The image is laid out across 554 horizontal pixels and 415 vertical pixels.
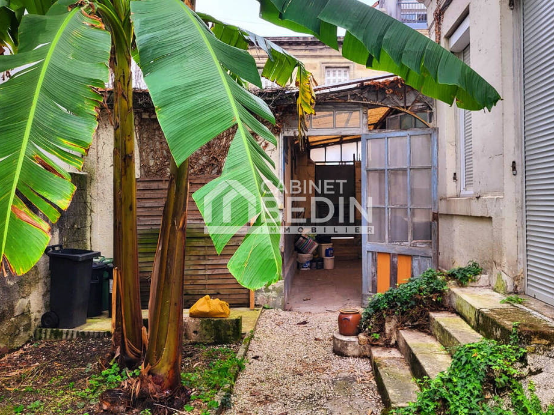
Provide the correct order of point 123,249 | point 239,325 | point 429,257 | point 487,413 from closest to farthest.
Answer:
point 487,413
point 123,249
point 239,325
point 429,257

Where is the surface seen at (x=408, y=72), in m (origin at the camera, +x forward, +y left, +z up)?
(3.24, -1.06, 1.09)

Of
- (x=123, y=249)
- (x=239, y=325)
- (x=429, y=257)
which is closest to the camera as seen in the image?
(x=123, y=249)

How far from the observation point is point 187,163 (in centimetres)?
323

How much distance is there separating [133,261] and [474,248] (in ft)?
12.5

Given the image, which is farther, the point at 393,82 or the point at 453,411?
the point at 393,82

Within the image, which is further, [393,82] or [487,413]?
[393,82]

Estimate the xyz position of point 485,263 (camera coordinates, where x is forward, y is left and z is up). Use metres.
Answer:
(4.51, -2.35, -0.64)

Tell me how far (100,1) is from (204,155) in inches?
143

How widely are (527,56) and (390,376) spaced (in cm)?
329

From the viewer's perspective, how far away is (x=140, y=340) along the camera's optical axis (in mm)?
3571

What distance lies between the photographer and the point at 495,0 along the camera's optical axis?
412 centimetres

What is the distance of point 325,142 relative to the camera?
12.0 m

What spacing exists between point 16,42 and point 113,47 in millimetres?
966

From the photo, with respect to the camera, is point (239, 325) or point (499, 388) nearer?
point (499, 388)

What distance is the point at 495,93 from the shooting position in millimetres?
2847

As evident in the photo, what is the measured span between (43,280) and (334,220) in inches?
363

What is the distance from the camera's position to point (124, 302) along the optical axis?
3.41m

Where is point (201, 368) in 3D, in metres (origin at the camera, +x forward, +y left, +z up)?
(4.05, 0.74, -1.59)

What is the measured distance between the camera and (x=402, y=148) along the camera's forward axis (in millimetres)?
6413

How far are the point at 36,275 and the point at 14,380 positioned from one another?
1405 millimetres

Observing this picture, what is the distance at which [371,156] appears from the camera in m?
6.64

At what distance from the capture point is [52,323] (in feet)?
16.1
